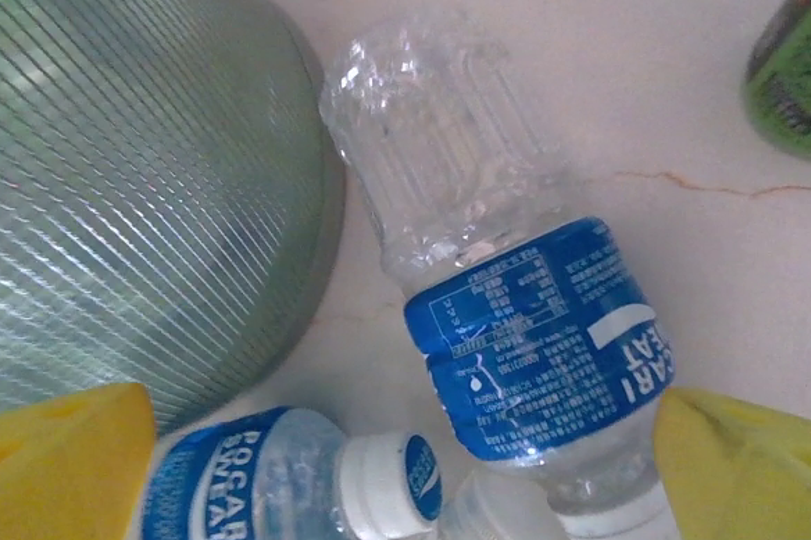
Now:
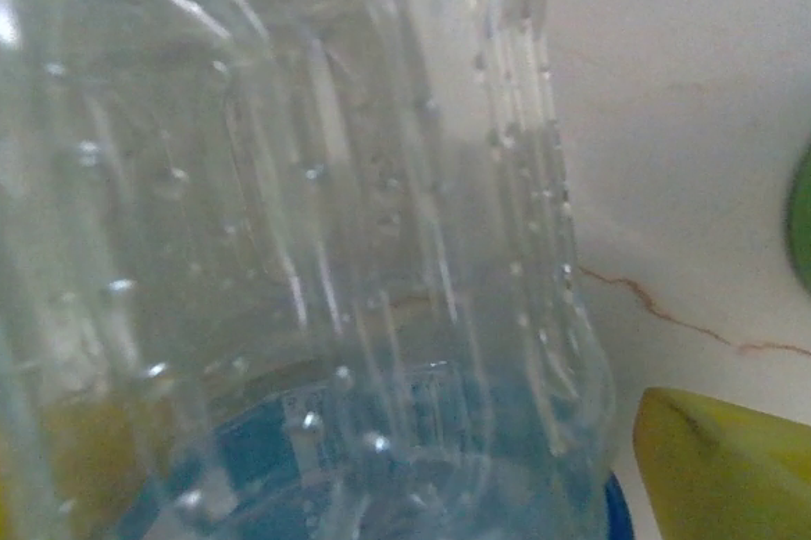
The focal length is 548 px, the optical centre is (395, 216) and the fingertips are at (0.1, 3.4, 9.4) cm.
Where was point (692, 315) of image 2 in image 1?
[712, 182]
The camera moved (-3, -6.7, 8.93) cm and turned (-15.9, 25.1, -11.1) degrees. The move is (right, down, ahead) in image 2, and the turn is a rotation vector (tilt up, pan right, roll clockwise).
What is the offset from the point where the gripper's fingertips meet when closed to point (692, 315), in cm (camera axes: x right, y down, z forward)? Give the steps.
In image 1: (712, 182)
Lens distortion: small
Without the rotation = (712, 182) rotated by (15.9, -25.1, 11.1) degrees = (464, 72)
Shift in y = 72 - 315 = -243 px
Pixels from centre = 72 - 216 = -144 px
Depth = (focal length * move down - pixels from centre * move ahead) / shift = (548 * (-6.7) - (-144) * 8.93) / (-243) = (-3671.6 - (-1285.92)) / (-243) = -2385.68 / (-243) = 9.8 cm
Right of the camera = (x - centre x) * depth / focal length = (692 - 395) * 9.8 / 548 = 5.3 cm
Down from the camera = (y - centre y) * depth / focal length = (315 - 216) * 9.8 / 548 = 1.8 cm
Offset = (right, down, depth) - fingertips = (5.3, 1.8, 9.8) - (0.1, 3.4, 9.4) = (5.2, -1.6, 0.4) cm
Is that point where the fingertips would close? no
